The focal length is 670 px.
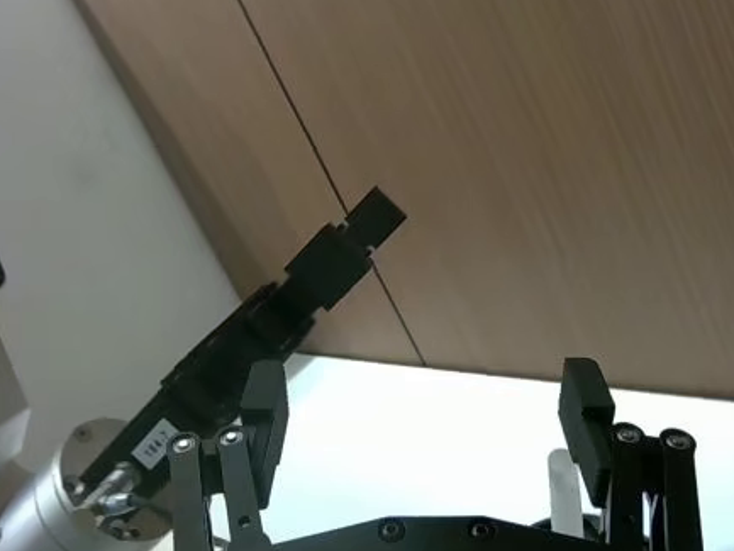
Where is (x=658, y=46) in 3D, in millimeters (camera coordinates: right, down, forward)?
(165, -130, 364)

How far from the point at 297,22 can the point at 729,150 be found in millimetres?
366

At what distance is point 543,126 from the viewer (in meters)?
0.45

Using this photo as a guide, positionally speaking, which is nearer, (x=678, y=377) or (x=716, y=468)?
(x=716, y=468)

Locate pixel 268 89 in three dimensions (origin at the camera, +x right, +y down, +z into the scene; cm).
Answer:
(-9.7, -18.6, 65.2)

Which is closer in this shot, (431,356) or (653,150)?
(653,150)

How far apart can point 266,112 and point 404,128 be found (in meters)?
0.19

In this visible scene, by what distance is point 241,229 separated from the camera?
0.86 metres

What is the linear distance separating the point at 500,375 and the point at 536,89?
11.91 inches

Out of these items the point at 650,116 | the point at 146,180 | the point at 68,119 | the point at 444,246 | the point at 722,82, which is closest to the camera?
the point at 722,82

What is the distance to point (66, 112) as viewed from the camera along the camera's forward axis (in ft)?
2.76

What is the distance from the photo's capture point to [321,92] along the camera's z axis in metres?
0.60

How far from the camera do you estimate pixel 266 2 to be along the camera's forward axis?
584 millimetres

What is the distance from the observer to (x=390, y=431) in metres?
0.65

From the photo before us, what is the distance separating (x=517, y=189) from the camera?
0.50m

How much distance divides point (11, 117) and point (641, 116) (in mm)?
730

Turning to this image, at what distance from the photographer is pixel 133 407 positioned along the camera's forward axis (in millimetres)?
893

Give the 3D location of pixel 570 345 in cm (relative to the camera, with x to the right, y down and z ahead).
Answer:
(16.9, 5.7, 55.3)

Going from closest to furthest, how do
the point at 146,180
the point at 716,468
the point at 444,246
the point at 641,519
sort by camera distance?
the point at 641,519 → the point at 716,468 → the point at 444,246 → the point at 146,180

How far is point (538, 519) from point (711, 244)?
0.715 ft

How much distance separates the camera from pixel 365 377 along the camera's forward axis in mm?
777

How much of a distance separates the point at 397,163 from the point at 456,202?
0.07 metres

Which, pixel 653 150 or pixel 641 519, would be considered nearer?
pixel 641 519
